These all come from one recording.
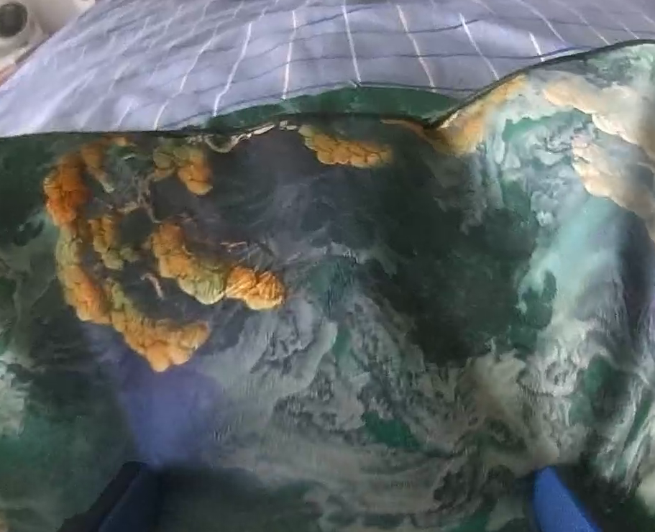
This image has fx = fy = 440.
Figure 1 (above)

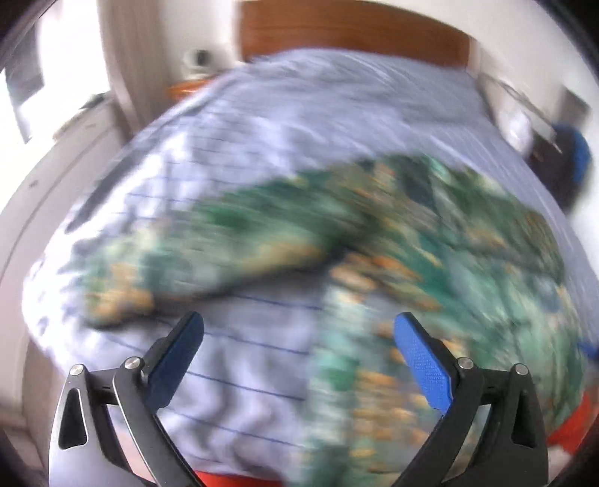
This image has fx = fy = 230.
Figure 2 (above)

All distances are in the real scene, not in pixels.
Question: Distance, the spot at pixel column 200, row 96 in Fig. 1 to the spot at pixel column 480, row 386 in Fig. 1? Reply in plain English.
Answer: approx 30.2 centimeters

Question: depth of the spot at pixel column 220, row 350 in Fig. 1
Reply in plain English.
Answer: Close to 13.4 centimeters.

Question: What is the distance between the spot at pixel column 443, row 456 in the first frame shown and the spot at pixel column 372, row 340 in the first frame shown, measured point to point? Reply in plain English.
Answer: That's roughly 3.9 centimeters.

